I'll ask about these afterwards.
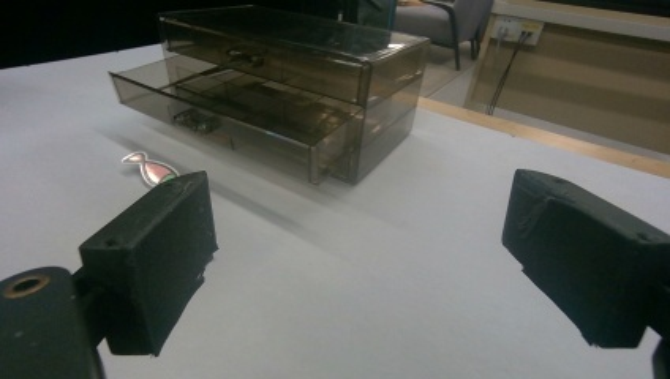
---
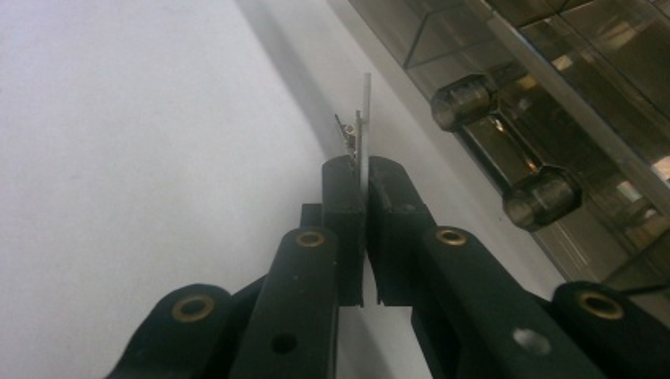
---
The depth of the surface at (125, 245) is 9 cm.
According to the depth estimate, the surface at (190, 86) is 12 cm from the camera.
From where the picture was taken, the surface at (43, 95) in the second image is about 11 cm away.
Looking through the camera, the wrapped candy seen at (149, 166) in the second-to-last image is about 29 cm away.
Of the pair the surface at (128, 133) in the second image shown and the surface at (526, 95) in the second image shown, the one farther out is the surface at (128, 133) in the second image shown.
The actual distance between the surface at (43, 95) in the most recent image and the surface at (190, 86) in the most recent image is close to 4 cm.
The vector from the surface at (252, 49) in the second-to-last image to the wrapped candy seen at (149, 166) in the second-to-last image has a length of 13 cm.
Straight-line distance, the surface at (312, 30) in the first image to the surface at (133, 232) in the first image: 29 cm.
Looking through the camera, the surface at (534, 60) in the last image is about 6 cm away.
